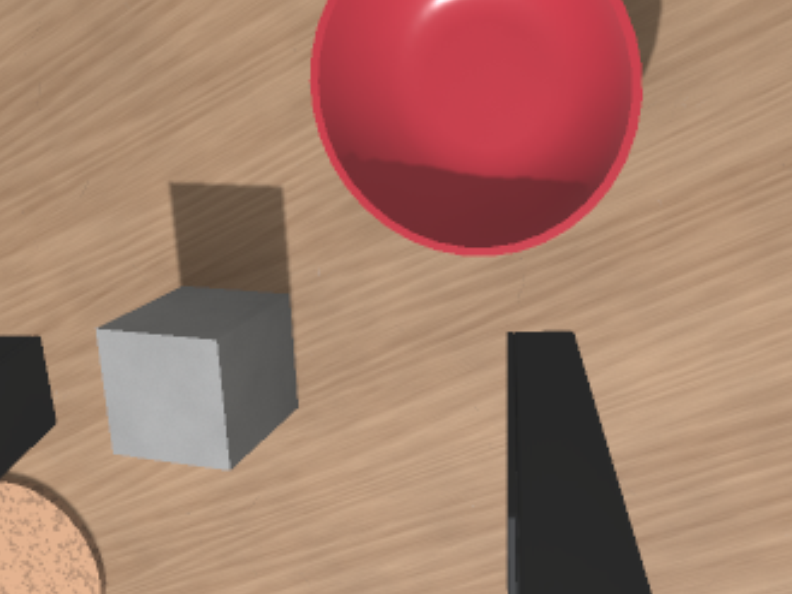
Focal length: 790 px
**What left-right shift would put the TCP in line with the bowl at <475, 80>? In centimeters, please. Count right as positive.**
2.1

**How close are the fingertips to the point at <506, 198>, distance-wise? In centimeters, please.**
16.5

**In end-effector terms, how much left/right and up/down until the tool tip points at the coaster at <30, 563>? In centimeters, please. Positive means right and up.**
(-19.6, -21.4)

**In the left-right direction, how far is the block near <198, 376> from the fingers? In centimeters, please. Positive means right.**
-7.4

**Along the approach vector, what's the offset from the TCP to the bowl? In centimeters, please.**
17.2

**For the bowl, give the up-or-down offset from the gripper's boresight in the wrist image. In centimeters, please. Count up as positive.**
2.2

